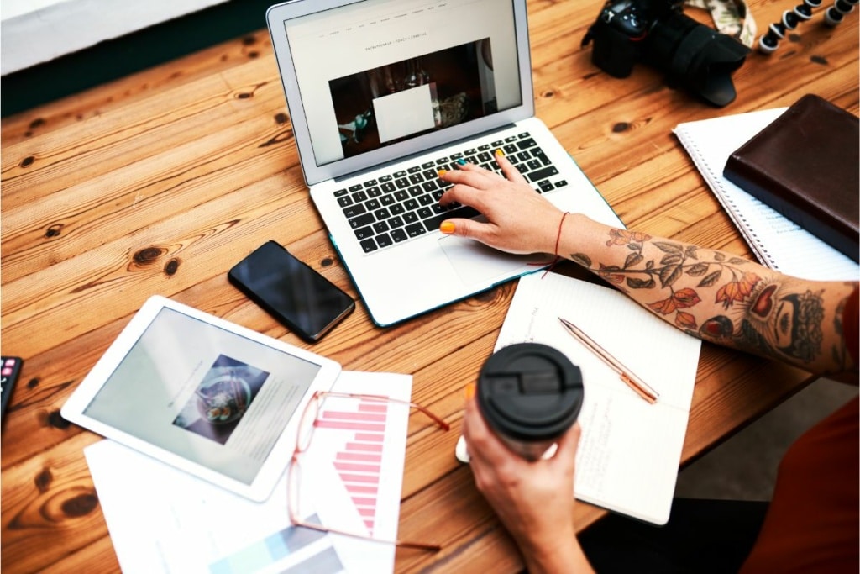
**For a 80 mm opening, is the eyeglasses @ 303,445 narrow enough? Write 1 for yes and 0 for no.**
0

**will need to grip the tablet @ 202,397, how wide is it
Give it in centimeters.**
~16.4 cm

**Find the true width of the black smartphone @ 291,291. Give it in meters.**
~0.070 m

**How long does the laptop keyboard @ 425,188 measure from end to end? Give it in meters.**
~0.252 m

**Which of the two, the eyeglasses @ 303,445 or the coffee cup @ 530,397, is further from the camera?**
The eyeglasses

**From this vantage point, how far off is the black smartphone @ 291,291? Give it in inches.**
~38.9 in

